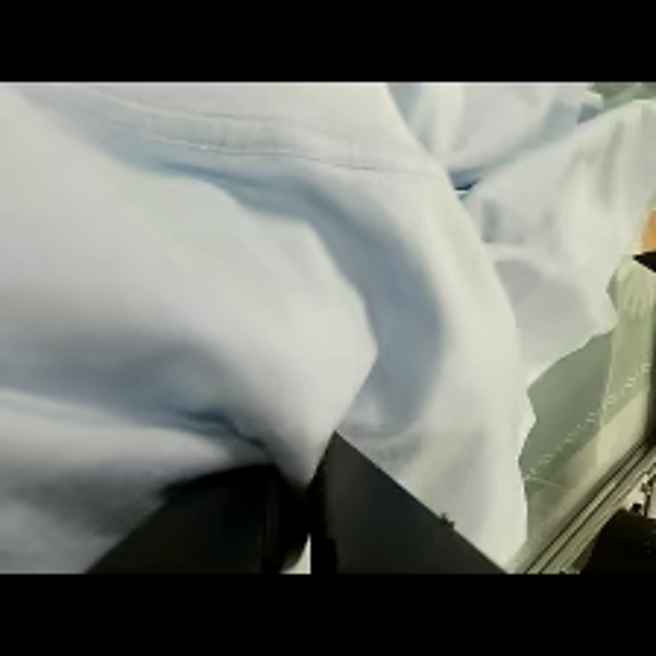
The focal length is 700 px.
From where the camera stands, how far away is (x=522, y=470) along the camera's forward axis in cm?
43.0

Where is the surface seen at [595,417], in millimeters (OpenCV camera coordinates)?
(203, 55, 493)

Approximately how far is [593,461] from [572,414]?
6.5 centimetres

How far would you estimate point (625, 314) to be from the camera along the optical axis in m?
0.492

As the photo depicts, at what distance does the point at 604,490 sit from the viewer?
52.4 cm

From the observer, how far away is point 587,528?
50.3cm

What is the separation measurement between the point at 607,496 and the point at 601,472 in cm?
1.9

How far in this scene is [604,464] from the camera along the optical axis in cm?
52.3

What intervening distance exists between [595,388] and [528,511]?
101mm

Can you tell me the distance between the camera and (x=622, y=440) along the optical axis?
0.541 meters

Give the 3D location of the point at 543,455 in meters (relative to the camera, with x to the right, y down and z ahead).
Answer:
(0.150, 0.074, 0.446)

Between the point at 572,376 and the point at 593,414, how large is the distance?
0.181 ft

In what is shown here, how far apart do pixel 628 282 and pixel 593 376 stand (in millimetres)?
70

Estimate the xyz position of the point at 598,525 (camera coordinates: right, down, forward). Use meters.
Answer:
(0.212, 0.135, 0.509)

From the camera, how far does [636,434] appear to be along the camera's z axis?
563 millimetres

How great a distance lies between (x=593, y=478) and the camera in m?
0.511

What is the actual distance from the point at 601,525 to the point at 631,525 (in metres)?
0.020

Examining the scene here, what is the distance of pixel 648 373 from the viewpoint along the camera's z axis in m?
0.554
